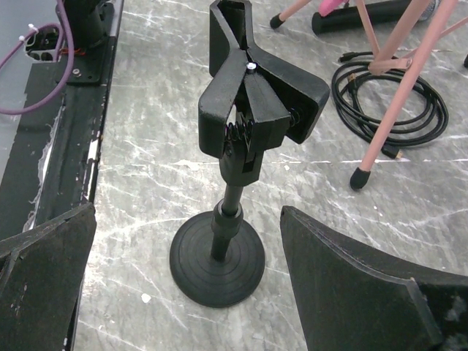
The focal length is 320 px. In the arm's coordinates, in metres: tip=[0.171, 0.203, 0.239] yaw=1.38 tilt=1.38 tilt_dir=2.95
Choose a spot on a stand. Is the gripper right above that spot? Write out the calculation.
Stand: at (277, 94)
Going straight down, the gripper lands at: (189, 291)
Gap right in the image ≈ 0.036 m
Gap up in the image ≈ 0.033 m
Image right, in the arm's axes = (cos(yaw), sin(yaw)) = (cos(1.38), sin(1.38)) = (0.190, 0.982)
Image up, in the arm's axes = (-sin(yaw), cos(yaw)) = (-0.982, 0.190)
Move = gap right * image right + gap up * image up = 0.036 * (0.190, 0.982) + 0.033 * (-0.982, 0.190) = (-0.026, 0.042) m
Target = tip + move = (0.171, 0.203) + (-0.026, 0.042) = (0.145, 0.245) m
Distance to move = sqrt((-0.026)^2 + 0.042^2) = 0.049 m
Lined up (within 0.02 m)? 0.049 >= 0.02, so no
